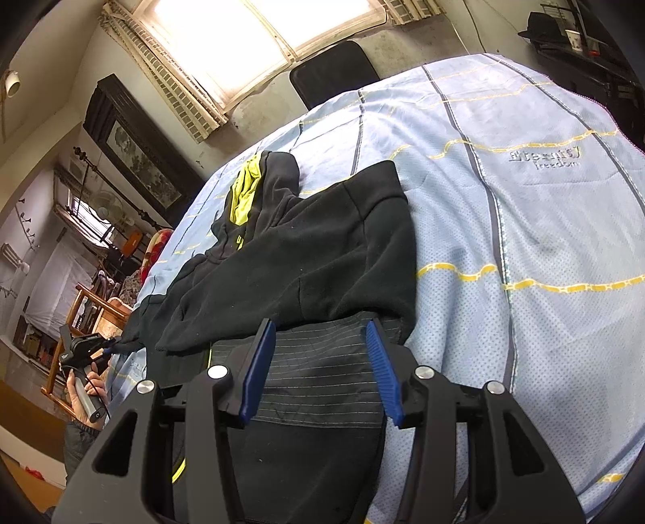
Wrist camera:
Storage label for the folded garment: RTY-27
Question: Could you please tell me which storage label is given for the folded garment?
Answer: The storage label for the folded garment is RTY-27.

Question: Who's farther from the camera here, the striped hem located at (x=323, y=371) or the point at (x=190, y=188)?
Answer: The point at (x=190, y=188)

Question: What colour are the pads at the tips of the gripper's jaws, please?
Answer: They are blue.

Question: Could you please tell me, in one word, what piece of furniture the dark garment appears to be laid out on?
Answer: Bed

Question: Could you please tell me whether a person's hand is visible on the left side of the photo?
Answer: Yes, a hand is visible.

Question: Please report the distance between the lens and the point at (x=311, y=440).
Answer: ~12.3 centimetres

